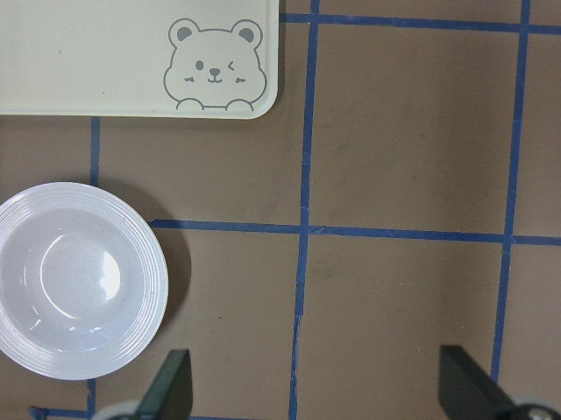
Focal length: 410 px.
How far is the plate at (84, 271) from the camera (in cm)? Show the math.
Physical size ≈ 22.2 cm
Edge pixels: (83, 185), (83, 379)
Apparent size = 379 - 185 = 194 px
Distance from the camera = focal length * physical size / apparent size = 410 * 22.2 / 194 = 46.9 cm
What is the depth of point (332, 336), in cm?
48.5
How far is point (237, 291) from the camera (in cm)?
48.2
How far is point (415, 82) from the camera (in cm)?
46.2
